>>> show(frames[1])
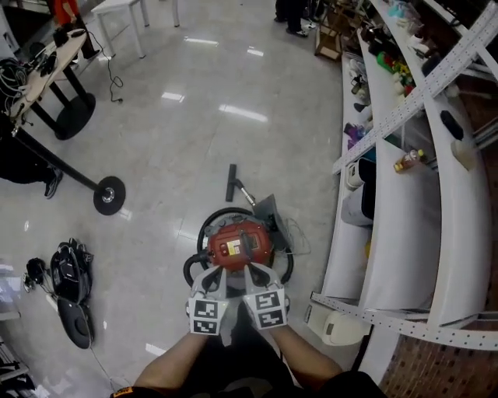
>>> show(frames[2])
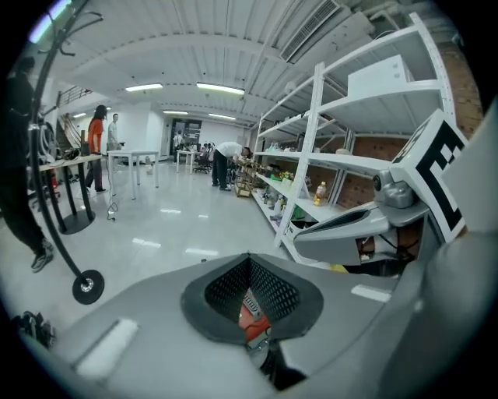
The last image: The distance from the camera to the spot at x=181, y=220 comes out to 135 cm.
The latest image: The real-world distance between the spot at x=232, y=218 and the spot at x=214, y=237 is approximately 50 cm.
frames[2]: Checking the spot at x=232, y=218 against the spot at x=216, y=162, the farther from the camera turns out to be the spot at x=216, y=162.
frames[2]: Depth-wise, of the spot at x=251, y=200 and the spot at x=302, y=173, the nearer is the spot at x=302, y=173.
